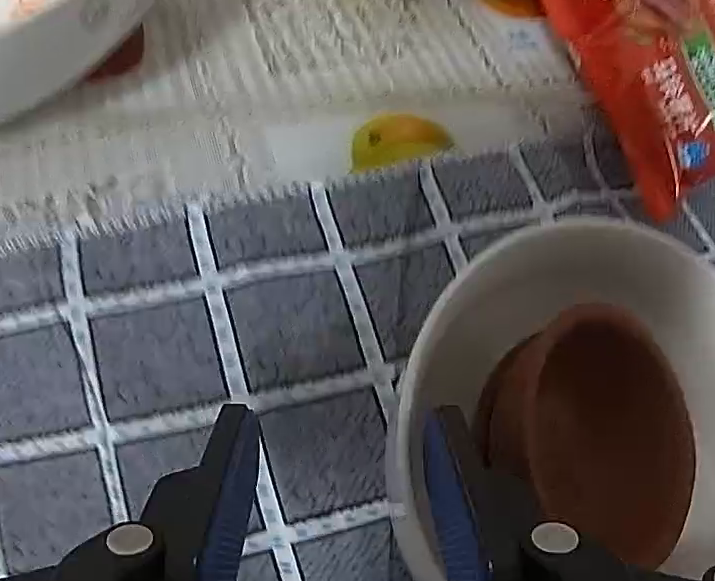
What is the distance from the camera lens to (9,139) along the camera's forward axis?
19.5 cm

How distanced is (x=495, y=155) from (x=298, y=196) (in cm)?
7.6

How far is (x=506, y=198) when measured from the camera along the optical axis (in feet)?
0.709

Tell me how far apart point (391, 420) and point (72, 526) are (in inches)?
3.87

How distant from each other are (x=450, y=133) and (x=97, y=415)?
0.513 ft

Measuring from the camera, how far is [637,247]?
15.9 cm

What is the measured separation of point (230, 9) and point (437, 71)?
0.308 ft

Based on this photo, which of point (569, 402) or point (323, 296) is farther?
point (323, 296)

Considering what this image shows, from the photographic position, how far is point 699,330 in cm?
16.3

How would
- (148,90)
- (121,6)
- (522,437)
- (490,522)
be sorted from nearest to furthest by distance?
(490,522) → (522,437) → (121,6) → (148,90)

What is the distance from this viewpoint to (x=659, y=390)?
0.149 m

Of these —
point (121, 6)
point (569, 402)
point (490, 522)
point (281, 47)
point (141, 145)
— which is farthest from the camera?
point (281, 47)

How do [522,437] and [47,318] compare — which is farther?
[47,318]

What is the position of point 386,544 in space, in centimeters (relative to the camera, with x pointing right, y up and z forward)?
(0.9, -7.3, 16.6)

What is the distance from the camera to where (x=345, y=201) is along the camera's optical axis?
203mm

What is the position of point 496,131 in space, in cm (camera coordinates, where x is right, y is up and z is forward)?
(5.4, 6.1, 22.8)

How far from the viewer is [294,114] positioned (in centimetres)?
21.8

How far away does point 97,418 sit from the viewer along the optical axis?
0.164 m

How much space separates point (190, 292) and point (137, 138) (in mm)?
61

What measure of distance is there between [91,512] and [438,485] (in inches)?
4.18

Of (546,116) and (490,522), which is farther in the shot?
(546,116)

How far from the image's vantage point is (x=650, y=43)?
20.5 cm

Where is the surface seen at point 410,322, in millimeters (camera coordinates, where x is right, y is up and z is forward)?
(17, -10, 193)
